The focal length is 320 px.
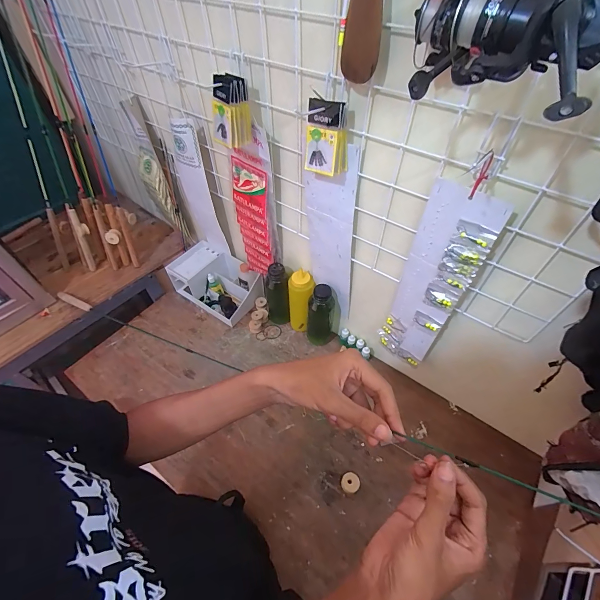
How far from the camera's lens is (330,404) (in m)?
0.31

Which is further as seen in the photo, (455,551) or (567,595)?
(567,595)

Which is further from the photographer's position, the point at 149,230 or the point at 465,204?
the point at 149,230

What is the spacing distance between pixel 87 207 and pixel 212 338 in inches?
17.90

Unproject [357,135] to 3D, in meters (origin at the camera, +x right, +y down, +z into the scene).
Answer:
(0.083, -0.235, 0.458)

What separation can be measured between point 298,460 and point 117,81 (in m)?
0.90

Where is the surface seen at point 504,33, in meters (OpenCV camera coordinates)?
(0.143, -0.186, 0.223)

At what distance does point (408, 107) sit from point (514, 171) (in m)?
0.15

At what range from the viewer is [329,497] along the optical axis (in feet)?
2.03

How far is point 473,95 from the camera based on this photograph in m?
0.35

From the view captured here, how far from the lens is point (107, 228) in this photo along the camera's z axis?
2.737 feet

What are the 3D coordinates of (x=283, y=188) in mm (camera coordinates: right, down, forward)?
(-32, -216, 620)

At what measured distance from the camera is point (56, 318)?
0.79 m

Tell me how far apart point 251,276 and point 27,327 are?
54.0cm

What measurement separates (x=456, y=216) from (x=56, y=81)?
99.2cm

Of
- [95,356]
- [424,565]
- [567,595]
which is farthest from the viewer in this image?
[95,356]

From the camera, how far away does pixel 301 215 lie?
24.93 inches

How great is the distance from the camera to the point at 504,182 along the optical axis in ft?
1.26

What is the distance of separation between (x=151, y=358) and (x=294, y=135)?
622 millimetres

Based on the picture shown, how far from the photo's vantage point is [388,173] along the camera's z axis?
1.533 feet

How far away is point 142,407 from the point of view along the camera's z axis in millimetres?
394

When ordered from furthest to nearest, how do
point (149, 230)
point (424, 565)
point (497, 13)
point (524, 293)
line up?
point (149, 230), point (524, 293), point (424, 565), point (497, 13)

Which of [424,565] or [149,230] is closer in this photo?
[424,565]
